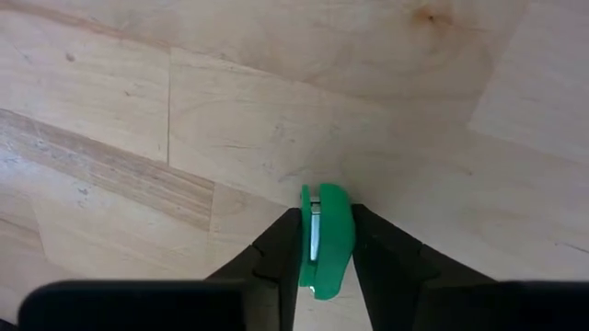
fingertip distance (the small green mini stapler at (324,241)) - 2 centimeters
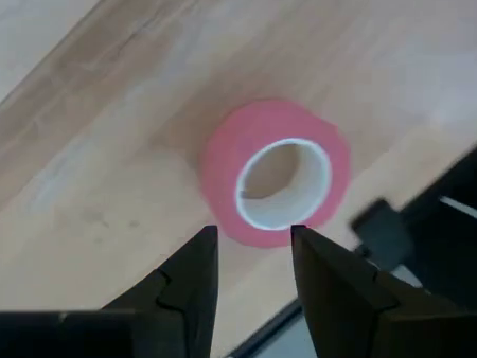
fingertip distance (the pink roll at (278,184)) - 6 centimeters
